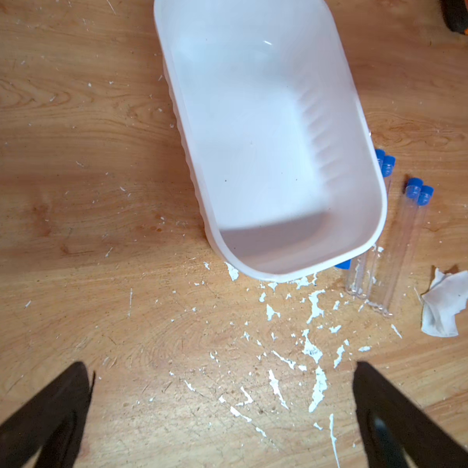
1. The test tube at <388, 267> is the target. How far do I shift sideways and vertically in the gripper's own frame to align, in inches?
Right: 7.4 inches, down: 3.4 inches
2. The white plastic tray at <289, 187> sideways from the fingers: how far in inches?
Right: 2.8 inches
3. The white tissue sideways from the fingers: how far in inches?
Right: 10.9 inches
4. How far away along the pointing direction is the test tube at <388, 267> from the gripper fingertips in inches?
7.3 inches
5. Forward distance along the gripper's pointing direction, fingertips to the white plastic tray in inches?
8.1 inches
